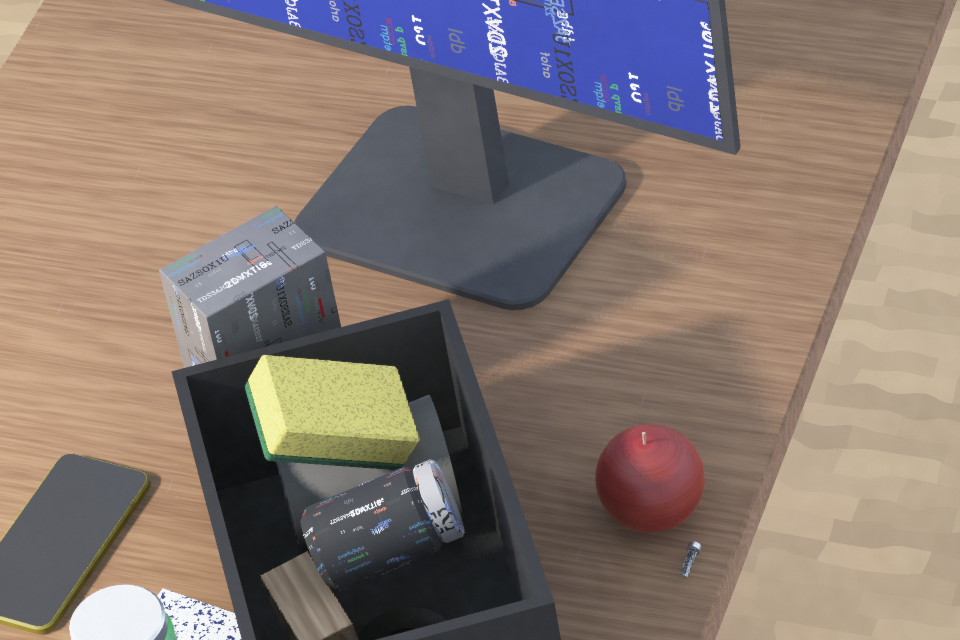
<question>If I'm looking through this camera, how far away is the spot at (401, 386)? Give it in meters. Leave out the unit.</question>
<answer>2.60</answer>
<question>Checking: how far is the sponge at (331, 413) from my camera right now? Give it in meters. Leave out the unit.</question>
<answer>2.55</answer>
<question>Depth to the phone at (63, 538), please. Give it in meters. Leave out the unit.</question>
<answer>2.69</answer>
<question>Estimate how far the sponge at (331, 413) lies from the monitor at (453, 150) in the physical scene. Give it in meters. Leave out the unit.</question>
<answer>0.37</answer>
<question>Please tell me the depth of the bolt at (689, 559) as seen from the camera. Give it in meters. Leave out the unit.</question>
<answer>2.60</answer>
<question>What's the depth to the monitor at (453, 150)? Give it in meters. Leave out the unit.</question>
<answer>2.86</answer>
<question>Determine whether the spot at (291, 606) is positioned at a distance of less than 3.6 metres from the camera. (Y/N)</question>
<answer>Y</answer>
